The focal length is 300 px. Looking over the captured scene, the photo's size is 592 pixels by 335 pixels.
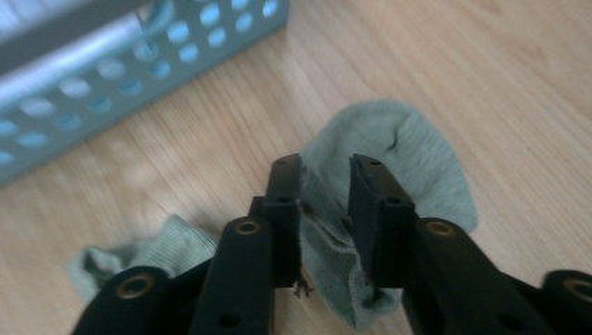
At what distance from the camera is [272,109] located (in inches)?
6.29

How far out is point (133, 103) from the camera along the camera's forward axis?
147 mm

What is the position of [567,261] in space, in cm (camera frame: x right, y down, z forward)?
(13.5, 4.7, 15.0)

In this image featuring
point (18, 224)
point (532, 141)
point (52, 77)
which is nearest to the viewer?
point (52, 77)

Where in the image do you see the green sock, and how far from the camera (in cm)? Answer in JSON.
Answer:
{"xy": [390, 150], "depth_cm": 12.7}

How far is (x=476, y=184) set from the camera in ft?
0.51

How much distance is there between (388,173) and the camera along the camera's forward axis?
3.52 inches

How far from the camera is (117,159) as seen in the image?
149mm

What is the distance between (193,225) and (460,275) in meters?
0.12

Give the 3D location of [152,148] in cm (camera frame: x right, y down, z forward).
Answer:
(-7.1, -0.9, 15.1)

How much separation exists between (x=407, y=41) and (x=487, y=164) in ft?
0.27

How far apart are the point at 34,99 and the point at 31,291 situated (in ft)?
0.28

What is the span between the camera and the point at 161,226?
0.14 meters

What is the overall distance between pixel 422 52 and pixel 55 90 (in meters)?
0.18

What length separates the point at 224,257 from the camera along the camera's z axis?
62mm

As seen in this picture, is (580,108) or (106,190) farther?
(580,108)

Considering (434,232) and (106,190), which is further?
(106,190)

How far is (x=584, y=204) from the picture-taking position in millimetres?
157
